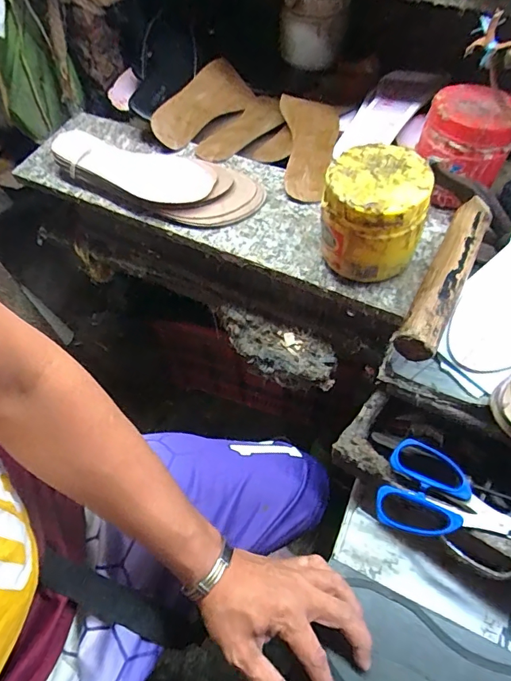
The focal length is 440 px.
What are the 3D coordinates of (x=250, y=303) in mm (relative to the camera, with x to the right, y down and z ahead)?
(-6, -45, 538)

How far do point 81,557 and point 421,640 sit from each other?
0.34 metres

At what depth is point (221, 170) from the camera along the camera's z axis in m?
0.55

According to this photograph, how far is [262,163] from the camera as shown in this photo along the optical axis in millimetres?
571

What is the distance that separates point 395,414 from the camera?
0.48 meters

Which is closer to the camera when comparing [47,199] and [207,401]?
[47,199]

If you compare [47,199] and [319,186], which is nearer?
[319,186]

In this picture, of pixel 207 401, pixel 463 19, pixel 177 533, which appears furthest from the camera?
pixel 207 401

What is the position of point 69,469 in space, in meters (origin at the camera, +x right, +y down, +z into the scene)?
(-0.147, 0.103, 0.339)

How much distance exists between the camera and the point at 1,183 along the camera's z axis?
2.587 ft

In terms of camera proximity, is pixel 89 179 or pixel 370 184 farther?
pixel 89 179

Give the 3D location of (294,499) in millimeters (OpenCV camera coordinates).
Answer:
(46, 189, 509)

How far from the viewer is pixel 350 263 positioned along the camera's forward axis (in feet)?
1.39

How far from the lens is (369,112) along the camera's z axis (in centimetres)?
61.0

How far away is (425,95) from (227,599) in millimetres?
688

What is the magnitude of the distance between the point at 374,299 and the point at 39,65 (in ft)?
1.97

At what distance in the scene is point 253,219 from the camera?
0.52m

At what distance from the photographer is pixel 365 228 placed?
1.264 feet

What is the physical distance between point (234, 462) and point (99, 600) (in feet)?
0.64

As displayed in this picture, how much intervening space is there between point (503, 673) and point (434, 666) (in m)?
0.06

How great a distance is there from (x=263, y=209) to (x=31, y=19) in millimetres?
425

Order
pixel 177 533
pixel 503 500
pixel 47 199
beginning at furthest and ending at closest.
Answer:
pixel 47 199, pixel 503 500, pixel 177 533

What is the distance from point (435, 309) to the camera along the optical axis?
1.237 feet
